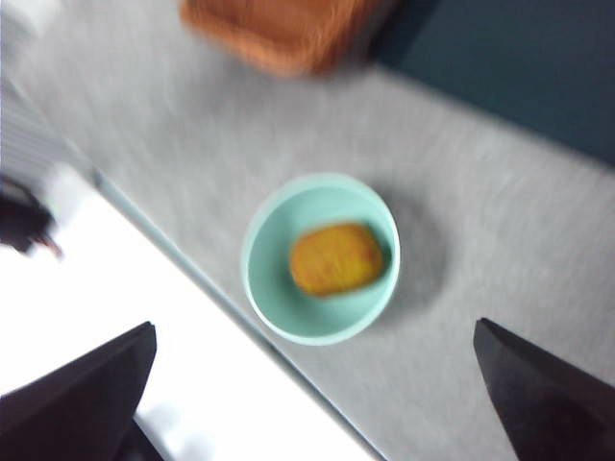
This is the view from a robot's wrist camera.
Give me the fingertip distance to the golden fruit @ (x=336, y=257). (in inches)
7.2 in.
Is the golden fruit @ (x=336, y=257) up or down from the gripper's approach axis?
Down.
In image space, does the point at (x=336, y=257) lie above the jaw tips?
Yes.
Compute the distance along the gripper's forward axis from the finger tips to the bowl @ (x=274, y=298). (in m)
0.183 m.
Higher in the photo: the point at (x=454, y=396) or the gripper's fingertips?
The gripper's fingertips.
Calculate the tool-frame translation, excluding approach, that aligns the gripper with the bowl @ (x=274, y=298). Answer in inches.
1.2 in to the left / 3.8 in down.
